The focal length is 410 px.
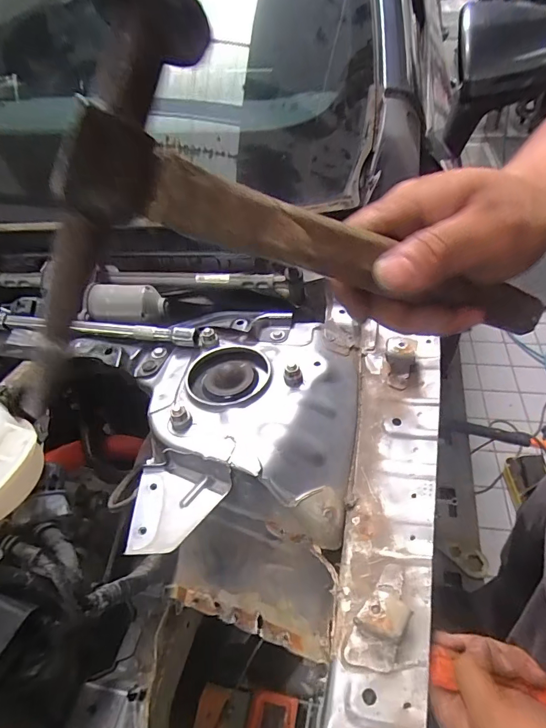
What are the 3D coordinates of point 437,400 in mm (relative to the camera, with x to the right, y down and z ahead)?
(180, 40, 432)

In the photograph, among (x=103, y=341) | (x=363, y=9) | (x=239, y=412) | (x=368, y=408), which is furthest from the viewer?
(x=363, y=9)

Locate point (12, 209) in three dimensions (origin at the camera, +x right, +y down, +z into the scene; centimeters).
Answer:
(-32.7, -19.5, 55.7)

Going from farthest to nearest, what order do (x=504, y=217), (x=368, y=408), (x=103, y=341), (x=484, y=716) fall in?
(x=103, y=341), (x=368, y=408), (x=484, y=716), (x=504, y=217)

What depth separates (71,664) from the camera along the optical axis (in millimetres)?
545

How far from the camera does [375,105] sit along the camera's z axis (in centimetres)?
60.3

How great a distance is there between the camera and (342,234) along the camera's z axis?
0.180m

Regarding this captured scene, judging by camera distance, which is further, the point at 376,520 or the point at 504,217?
the point at 376,520

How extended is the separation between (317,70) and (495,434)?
1389 millimetres

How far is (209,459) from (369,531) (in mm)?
157

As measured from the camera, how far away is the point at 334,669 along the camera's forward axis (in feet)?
0.985

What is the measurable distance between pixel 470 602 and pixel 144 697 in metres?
0.879

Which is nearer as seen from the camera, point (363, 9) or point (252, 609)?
point (252, 609)

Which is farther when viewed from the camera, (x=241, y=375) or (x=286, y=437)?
(x=241, y=375)

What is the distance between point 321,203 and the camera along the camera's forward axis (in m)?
0.546

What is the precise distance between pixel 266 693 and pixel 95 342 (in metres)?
0.950

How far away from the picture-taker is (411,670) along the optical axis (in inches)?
11.25

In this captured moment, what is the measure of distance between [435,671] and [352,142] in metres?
0.621

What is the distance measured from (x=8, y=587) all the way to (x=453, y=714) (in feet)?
1.193

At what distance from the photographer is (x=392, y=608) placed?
296 mm

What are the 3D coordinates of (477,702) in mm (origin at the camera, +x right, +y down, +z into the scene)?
(140, 231, 262)

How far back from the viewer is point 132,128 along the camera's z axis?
13.2 cm

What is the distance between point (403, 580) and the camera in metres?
0.326
